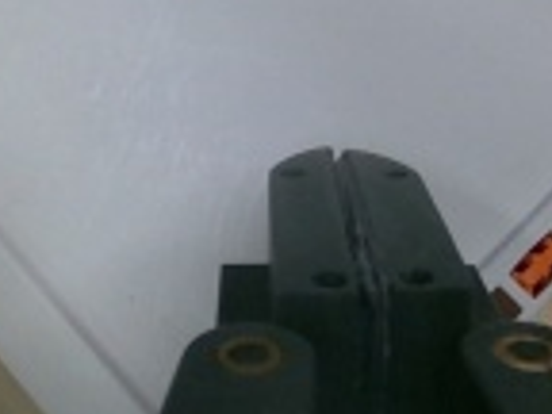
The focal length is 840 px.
Depth comparison of pixel (51, 185) and pixel (500, 51): the farther is pixel (500, 51).
From the look of it, pixel (285, 182) is 10.0cm from the camera.
The depth of pixel (481, 346) is 7.3cm.
Between pixel (51, 185) and pixel (51, 293), the distance is 1.4cm.
The front-to-back separation from pixel (446, 331) back to pixel (162, 178) is 2.7cm.
The scene depth at pixel (51, 293) is 9.7cm.
The direct distance between pixel (446, 331) and pixel (500, 51) works out to 7.3cm.
The estimated distance from pixel (285, 182) to pixel (162, 178) is 1.7cm.
